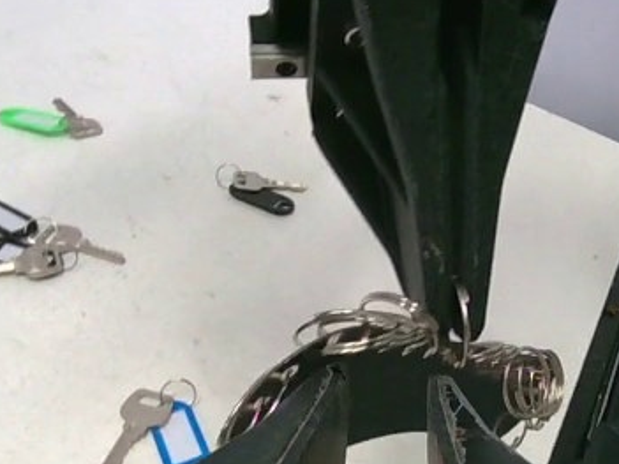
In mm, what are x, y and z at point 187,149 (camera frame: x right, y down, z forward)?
(-88, -60, 537)

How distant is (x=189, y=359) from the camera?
0.39 meters

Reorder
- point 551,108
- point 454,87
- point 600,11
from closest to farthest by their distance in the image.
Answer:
point 454,87, point 600,11, point 551,108

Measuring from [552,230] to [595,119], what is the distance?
0.788 feet

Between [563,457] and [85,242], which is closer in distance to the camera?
[563,457]

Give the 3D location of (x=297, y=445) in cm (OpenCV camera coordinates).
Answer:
(-0.2, 3.1, 9.9)

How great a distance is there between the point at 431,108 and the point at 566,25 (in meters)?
0.60

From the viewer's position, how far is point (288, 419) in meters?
0.11

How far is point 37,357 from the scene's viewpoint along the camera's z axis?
379 millimetres

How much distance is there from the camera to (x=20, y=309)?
15.84 inches

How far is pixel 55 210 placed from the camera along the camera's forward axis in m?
0.47

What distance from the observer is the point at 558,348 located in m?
0.43

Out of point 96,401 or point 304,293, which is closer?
point 96,401

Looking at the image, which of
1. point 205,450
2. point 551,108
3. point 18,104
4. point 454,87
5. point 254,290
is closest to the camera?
point 454,87

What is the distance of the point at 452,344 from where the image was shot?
0.17 m

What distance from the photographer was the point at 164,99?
58.3 centimetres

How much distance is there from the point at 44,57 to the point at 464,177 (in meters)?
0.52

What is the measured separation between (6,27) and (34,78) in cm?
8.3

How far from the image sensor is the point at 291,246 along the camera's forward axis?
472mm

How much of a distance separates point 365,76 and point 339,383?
0.284ft

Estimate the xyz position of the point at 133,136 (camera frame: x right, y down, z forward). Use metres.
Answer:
(-0.127, -0.068, 0.539)

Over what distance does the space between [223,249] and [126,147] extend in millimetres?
124
